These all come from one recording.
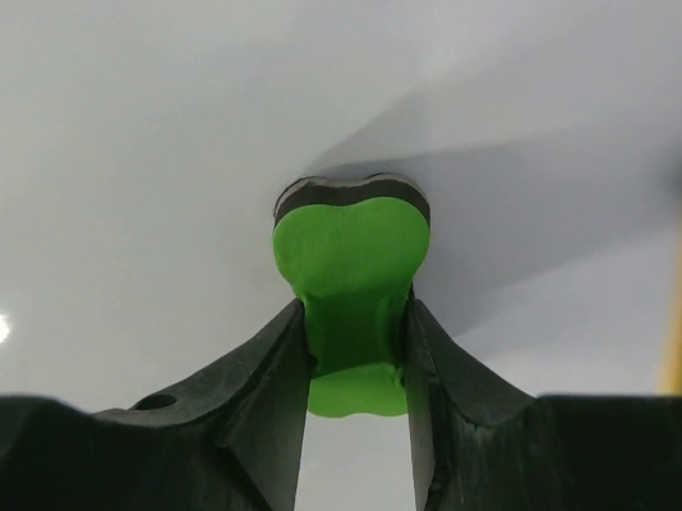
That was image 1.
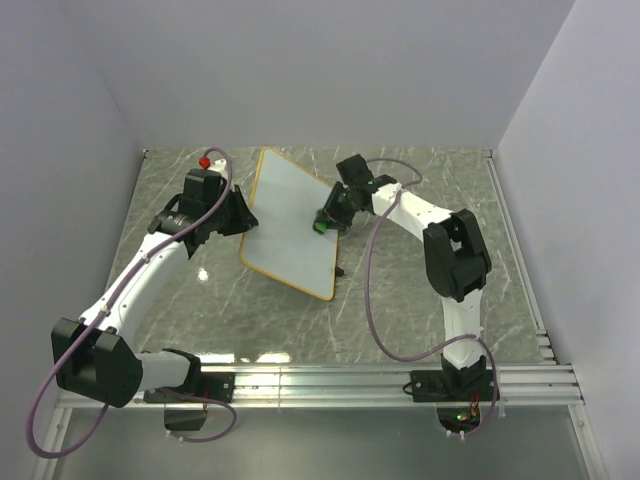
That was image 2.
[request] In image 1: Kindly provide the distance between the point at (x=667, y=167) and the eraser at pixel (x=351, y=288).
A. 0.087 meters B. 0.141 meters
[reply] A.
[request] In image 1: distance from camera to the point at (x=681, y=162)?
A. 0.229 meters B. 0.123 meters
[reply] B.
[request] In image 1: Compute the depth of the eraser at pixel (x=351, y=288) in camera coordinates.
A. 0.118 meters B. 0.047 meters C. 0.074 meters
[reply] A.
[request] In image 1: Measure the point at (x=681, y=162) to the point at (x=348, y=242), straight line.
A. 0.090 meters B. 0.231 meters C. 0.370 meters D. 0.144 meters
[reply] A.
